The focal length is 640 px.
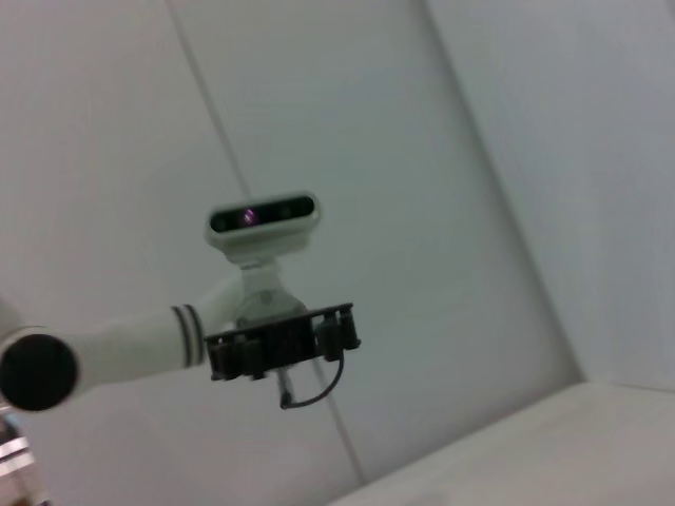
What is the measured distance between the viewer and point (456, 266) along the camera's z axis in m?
0.988

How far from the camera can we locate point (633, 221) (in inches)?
29.10

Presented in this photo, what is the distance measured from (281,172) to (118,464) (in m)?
0.462

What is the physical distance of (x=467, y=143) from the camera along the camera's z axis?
0.988m

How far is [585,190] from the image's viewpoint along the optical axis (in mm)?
784

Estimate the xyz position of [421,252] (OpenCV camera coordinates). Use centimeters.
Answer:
(11.8, -0.3, 98.2)

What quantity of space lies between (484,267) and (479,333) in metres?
0.103

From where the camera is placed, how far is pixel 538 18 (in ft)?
2.487

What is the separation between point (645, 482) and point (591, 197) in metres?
0.334

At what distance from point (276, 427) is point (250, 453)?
49 millimetres

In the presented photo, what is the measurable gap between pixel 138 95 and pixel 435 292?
1.706 feet

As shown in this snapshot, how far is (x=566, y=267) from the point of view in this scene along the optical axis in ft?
2.848

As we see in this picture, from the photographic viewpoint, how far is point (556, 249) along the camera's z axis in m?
0.873

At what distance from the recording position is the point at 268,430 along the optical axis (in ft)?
2.938

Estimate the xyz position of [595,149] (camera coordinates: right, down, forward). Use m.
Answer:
(0.292, -0.123, 0.750)

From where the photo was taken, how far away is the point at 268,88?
947 mm

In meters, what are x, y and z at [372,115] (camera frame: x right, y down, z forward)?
(0.043, -0.213, 0.977)

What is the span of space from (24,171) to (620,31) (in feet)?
2.501
